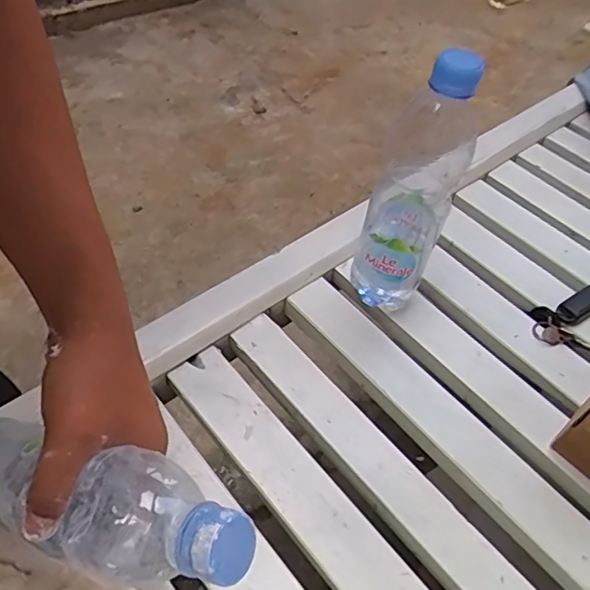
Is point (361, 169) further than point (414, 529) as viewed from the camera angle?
Yes

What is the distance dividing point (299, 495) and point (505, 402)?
0.204 m

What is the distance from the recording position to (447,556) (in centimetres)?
39.2

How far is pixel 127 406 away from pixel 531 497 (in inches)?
12.59

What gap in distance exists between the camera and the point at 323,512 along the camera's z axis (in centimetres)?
40.3

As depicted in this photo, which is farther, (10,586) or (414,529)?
(414,529)

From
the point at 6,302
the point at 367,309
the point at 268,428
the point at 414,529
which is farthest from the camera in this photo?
the point at 6,302

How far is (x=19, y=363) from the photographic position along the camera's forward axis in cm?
89.3

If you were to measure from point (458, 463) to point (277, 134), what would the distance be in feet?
3.538

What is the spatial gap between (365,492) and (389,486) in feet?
0.066

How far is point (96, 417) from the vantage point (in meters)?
0.279

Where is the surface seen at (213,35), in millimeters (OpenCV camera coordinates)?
(-243, -777, 1617)

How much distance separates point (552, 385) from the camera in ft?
1.635

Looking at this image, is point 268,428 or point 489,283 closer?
point 268,428

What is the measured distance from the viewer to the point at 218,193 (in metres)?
1.217

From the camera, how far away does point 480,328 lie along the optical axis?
0.534 metres

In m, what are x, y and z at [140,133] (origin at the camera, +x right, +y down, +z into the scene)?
(-0.382, -0.400, 1.334)

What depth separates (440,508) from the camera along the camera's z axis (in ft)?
1.359

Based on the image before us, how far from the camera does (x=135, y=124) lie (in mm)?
1361

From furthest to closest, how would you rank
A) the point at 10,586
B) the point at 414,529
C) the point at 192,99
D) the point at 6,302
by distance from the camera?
the point at 192,99 → the point at 6,302 → the point at 414,529 → the point at 10,586

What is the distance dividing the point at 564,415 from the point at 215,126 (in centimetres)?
109.7

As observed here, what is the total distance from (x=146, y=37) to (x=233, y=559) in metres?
1.662

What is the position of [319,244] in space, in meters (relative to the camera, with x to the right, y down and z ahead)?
(0.025, -0.051, 0.545)
